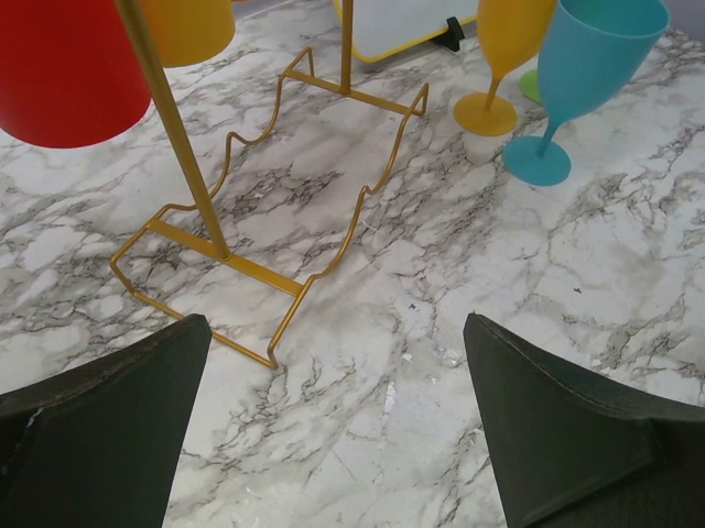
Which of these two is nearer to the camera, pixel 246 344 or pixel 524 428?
pixel 524 428

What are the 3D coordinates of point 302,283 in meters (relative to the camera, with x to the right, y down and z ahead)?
(-0.049, 0.013, 0.392)

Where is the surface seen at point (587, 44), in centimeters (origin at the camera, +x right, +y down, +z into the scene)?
(17.7, -17.2, 32.6)

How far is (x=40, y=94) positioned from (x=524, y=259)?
14.96 inches

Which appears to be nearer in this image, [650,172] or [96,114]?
[96,114]

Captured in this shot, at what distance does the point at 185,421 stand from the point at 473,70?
562 mm

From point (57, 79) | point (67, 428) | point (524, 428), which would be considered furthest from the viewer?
point (57, 79)

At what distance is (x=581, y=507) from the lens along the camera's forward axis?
7.5 centimetres

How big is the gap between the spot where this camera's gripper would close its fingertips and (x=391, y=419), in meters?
0.209

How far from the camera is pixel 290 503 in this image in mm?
301

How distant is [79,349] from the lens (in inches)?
14.04

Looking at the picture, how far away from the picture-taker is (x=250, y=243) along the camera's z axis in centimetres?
41.4

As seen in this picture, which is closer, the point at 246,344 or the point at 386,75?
the point at 246,344

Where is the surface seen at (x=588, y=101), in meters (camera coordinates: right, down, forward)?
(0.201, -0.145, 0.369)

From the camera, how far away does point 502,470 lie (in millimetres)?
114

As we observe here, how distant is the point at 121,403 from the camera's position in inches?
3.66

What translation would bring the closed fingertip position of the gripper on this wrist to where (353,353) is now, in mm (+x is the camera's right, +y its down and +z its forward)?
(4, 51, 209)

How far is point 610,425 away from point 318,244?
0.360 metres

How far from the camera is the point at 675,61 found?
1.889ft

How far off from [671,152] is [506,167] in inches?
7.77

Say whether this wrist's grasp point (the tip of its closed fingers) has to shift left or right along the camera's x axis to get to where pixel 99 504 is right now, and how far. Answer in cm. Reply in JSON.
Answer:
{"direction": "left", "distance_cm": 4.5}

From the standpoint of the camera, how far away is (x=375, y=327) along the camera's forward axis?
1.217 ft

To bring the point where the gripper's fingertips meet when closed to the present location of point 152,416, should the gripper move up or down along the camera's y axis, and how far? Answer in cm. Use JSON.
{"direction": "down", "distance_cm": 1.8}

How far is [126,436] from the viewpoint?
0.312 ft

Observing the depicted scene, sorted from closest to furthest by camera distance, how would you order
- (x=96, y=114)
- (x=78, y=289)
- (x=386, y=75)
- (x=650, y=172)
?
(x=96, y=114) → (x=78, y=289) → (x=650, y=172) → (x=386, y=75)

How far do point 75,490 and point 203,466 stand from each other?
262 mm

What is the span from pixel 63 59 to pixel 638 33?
0.411 m
